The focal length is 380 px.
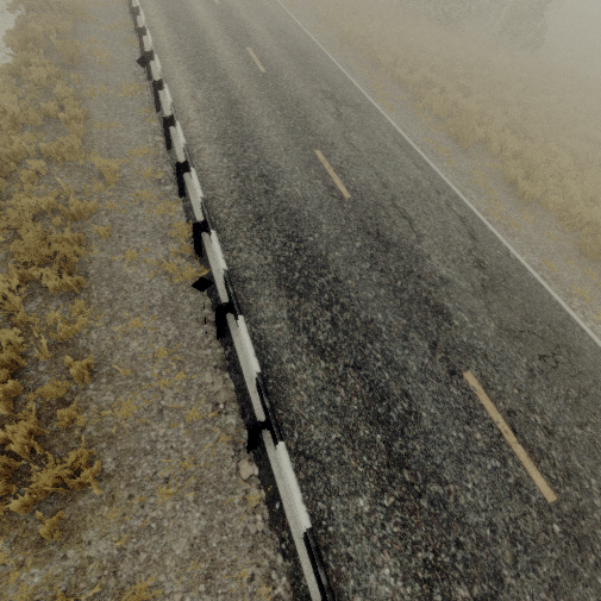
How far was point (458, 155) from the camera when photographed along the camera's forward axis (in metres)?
12.7

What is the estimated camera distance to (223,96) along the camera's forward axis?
12.1 meters

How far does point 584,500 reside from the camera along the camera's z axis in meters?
5.38

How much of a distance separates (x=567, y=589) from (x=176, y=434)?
5.57 meters

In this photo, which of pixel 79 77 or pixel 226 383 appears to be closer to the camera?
pixel 226 383

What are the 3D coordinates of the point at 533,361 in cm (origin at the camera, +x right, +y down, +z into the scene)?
(449, 117, 699)

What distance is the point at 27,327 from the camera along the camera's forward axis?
252 inches

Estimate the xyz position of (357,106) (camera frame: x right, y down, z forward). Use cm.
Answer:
(205, -682, 1336)

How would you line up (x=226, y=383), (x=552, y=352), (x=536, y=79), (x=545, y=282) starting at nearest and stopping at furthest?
(x=226, y=383) < (x=552, y=352) < (x=545, y=282) < (x=536, y=79)

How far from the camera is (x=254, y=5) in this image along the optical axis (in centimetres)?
1893

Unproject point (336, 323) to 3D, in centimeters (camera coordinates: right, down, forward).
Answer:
(68, 42, 696)

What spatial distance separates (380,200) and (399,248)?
1787 millimetres

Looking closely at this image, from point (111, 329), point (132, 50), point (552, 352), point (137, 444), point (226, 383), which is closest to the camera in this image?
point (137, 444)

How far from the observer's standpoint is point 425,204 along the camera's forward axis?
9975 mm

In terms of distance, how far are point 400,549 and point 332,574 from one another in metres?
0.92

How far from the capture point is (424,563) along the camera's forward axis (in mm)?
4679

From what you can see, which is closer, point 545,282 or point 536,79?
point 545,282

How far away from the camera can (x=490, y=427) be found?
5.95 meters

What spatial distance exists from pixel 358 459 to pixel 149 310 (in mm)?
4346

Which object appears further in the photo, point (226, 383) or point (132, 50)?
point (132, 50)

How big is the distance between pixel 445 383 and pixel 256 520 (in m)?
3.67

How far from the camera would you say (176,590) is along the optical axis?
4452 millimetres
